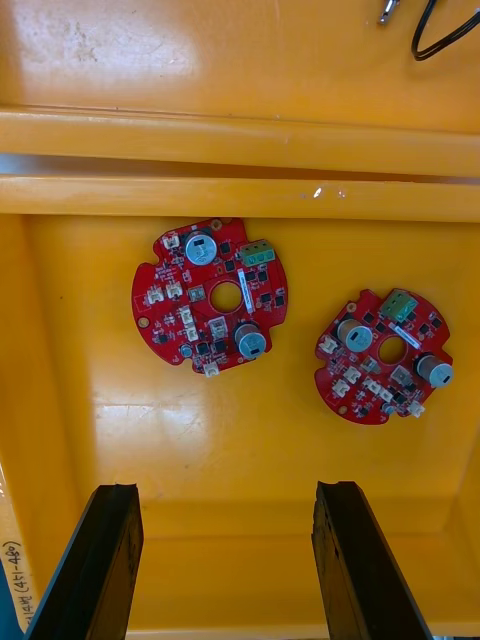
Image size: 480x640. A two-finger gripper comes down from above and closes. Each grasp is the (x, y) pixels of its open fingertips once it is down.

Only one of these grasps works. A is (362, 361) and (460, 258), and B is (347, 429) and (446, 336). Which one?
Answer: B

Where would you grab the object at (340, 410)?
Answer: [[290, 389], [373, 283]]

